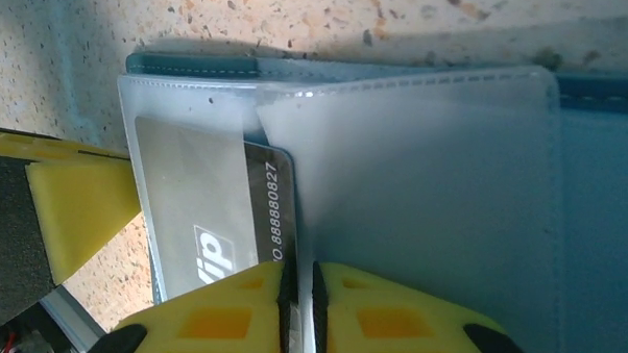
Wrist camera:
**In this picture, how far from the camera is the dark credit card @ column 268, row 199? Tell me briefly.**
9.1 cm from the camera.

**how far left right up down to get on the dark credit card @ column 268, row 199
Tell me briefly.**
Jog 0.7 cm left and 1.8 cm up.

